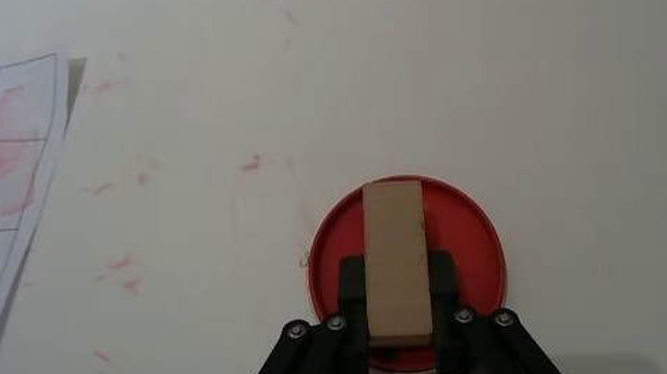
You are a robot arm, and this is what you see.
<question>I need to know which of the bare white table located at (609, 46) and the stamp located at (394, 223) is farther from the camera.</question>
<answer>The bare white table</answer>
<question>Quick one: is the stamp located at (394, 223) under 4.3 centimeters wide?</question>
<answer>Yes</answer>
<question>How far is the bare white table located at (609, 46) to the stamp located at (394, 223)?</question>
<answer>~13.5 centimeters</answer>
<question>What size is the stamp located at (394, 223) along its longest edge?</question>
<answer>~4.9 centimeters</answer>
